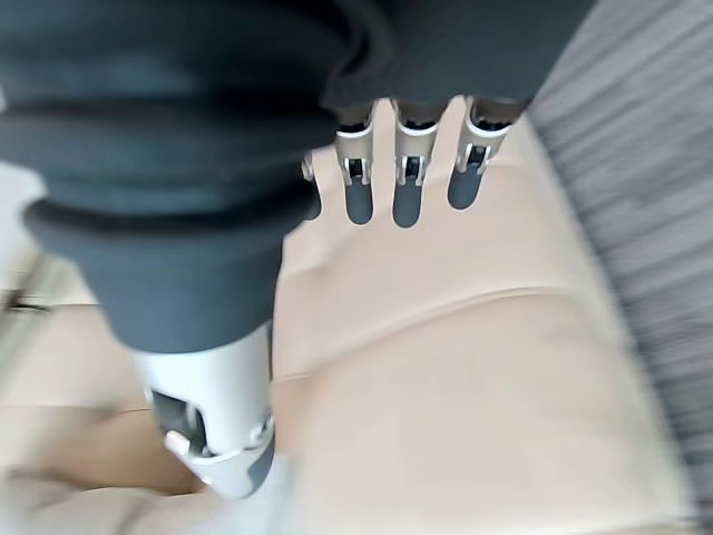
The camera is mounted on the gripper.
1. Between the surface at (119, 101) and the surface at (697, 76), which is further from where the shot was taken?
The surface at (697, 76).
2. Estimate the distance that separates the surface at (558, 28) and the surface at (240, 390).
7.8 cm.
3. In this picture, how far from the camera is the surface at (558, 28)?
5.1 cm.
